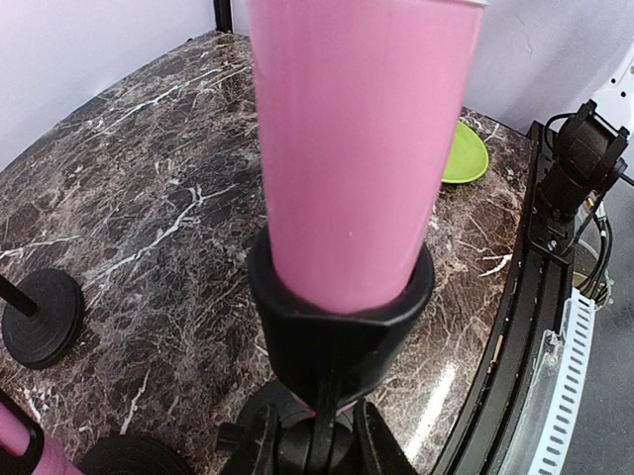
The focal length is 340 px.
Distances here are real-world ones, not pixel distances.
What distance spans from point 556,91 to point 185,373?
0.670m

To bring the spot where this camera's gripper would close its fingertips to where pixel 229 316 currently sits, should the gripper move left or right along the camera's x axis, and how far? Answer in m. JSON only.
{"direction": "left", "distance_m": 0.072}

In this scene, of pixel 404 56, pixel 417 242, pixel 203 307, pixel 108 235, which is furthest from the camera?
pixel 108 235

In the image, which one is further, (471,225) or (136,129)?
(136,129)

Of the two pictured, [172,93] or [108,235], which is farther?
[172,93]

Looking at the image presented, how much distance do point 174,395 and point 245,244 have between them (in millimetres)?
158

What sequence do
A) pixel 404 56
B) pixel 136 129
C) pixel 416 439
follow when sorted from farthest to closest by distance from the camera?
pixel 136 129 → pixel 416 439 → pixel 404 56

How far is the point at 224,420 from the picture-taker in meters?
0.237

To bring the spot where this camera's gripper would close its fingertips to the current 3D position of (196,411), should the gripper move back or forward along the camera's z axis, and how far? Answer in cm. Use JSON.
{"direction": "forward", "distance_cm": 14.7}

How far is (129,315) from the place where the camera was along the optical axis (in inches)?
11.14

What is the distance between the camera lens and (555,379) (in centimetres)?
24.8

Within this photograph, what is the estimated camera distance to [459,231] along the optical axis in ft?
1.146

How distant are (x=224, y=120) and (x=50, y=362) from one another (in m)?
0.373

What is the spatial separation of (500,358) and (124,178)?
18.32 inches

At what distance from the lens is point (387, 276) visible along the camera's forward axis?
0.066 meters

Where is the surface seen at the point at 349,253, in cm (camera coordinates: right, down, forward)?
(0.7, 0.3, 6.1)

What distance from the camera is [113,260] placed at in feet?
1.035

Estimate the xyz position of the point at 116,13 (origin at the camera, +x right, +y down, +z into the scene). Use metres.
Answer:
(-0.360, -0.424, 0.469)

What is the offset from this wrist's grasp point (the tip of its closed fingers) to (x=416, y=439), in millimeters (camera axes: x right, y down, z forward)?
(84, 106, 137)

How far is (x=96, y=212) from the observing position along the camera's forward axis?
1.151ft

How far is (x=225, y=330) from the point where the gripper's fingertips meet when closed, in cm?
20.5

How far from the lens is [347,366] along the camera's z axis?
7.7 cm

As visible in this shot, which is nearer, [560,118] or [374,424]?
[374,424]

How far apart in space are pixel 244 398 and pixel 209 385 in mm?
31

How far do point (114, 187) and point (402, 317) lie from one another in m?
0.409

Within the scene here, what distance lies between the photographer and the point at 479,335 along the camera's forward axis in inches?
11.06

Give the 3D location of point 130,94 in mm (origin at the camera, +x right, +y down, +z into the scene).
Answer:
(-310, -252, 500)
